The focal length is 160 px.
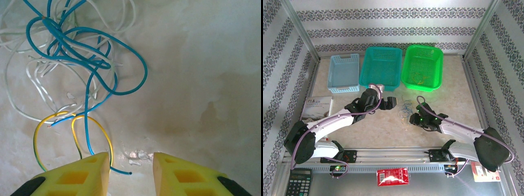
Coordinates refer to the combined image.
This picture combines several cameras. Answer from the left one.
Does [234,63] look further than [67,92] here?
No

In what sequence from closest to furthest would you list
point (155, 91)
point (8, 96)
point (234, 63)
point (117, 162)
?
1. point (234, 63)
2. point (155, 91)
3. point (117, 162)
4. point (8, 96)

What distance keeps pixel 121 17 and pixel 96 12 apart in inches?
0.93

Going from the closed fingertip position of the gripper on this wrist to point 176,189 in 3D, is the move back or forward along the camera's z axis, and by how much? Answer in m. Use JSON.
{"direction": "back", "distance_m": 0.037}

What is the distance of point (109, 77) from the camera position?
4.84 inches

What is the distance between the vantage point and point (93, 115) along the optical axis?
134mm

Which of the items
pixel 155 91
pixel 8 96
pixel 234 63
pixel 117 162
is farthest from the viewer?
pixel 8 96

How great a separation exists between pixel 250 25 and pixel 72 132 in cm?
14.8

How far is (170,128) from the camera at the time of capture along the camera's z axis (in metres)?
0.106

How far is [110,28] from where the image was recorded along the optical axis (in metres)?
0.118

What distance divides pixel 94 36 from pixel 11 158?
0.637 feet

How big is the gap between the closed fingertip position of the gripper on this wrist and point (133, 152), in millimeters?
28

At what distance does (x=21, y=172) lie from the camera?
198 millimetres

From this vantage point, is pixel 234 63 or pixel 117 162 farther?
pixel 117 162

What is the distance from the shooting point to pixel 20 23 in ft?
0.544

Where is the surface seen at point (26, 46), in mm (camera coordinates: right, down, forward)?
(-109, -55, 166)

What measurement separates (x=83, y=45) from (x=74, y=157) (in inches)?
4.01

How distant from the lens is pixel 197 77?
0.095 m

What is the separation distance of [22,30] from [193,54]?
0.173 m

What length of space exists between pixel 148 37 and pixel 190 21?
0.089ft

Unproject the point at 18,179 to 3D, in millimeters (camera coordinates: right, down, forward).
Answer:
(-143, 102, 202)

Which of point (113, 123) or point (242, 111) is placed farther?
point (113, 123)

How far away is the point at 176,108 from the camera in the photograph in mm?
103

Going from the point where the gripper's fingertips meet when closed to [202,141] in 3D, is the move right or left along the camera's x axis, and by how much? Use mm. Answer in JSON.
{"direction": "right", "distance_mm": 43}

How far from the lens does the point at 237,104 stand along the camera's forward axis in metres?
0.087

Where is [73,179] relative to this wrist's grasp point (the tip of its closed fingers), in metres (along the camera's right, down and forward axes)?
(-0.026, 0.001, -0.022)

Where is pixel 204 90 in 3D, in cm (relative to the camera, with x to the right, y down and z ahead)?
(4.4, -0.5, 9.4)
